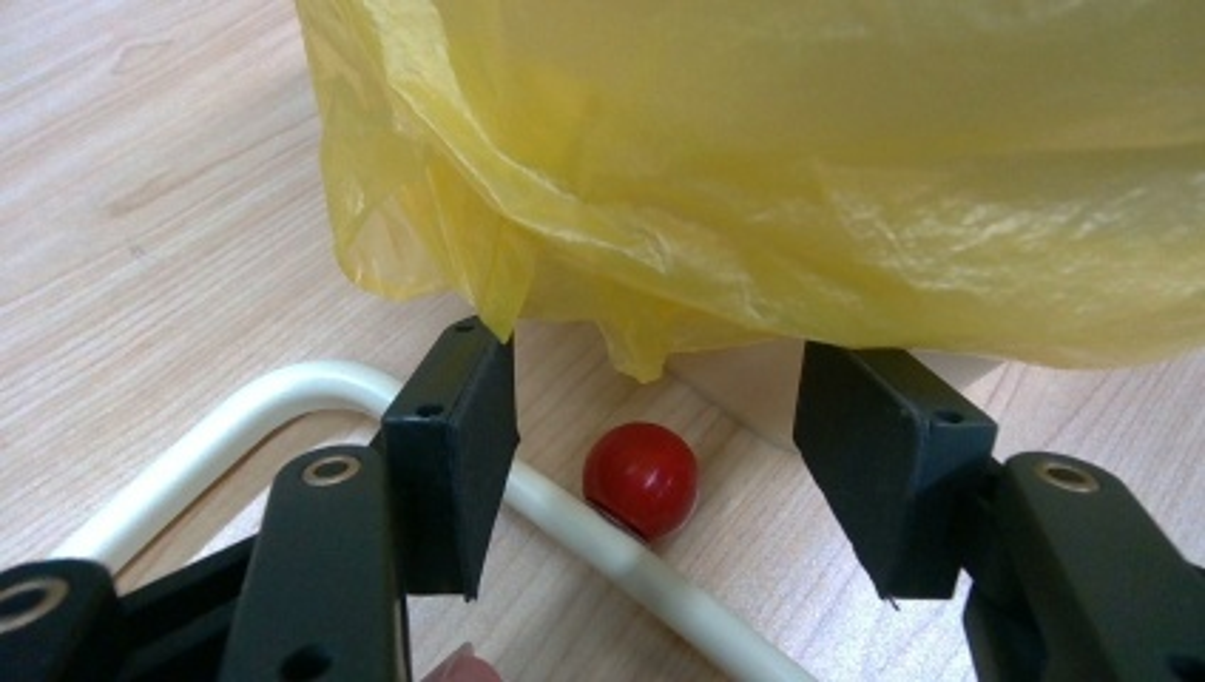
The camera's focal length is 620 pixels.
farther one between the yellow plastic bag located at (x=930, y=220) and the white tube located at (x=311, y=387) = the white tube
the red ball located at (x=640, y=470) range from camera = 13 cm
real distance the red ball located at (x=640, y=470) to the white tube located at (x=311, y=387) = 8 cm
